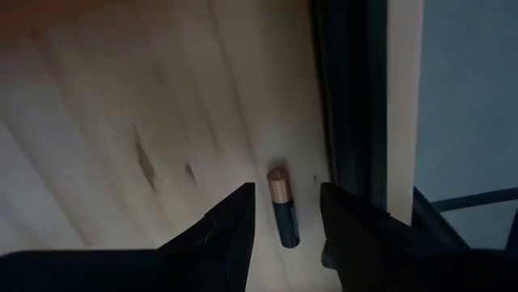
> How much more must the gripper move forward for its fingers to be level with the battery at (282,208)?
approx. 1.4 centimetres
